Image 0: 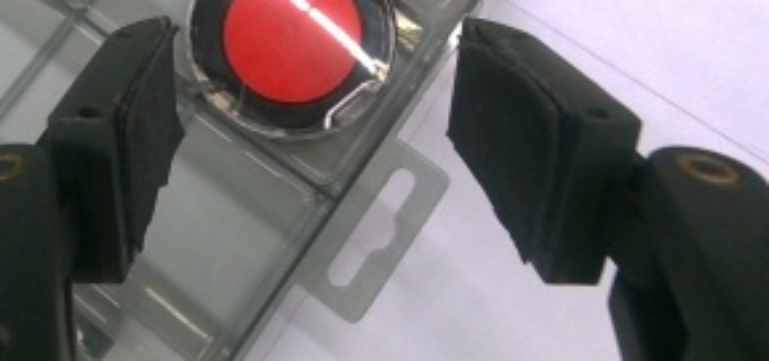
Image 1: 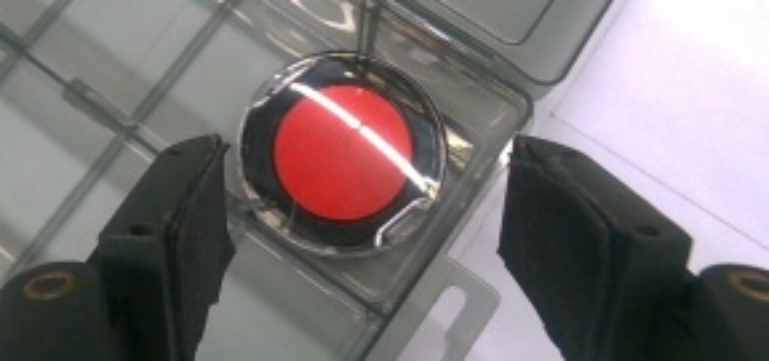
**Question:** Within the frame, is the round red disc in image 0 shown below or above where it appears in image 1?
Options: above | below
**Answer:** above

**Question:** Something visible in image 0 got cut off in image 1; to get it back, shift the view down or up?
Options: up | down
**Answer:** down

